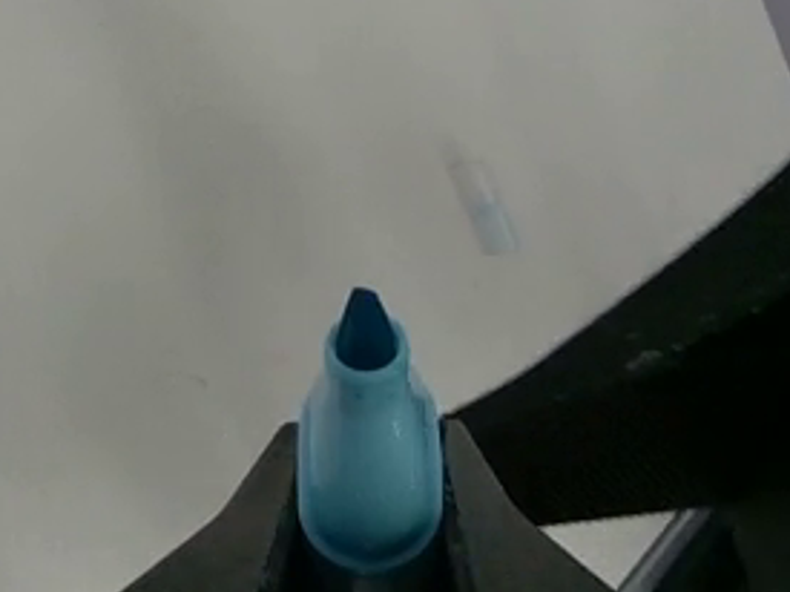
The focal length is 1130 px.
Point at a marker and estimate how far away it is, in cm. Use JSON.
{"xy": [369, 458], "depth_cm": 10.9}
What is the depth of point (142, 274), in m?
0.324
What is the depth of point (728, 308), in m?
0.145
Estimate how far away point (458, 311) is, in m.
0.418
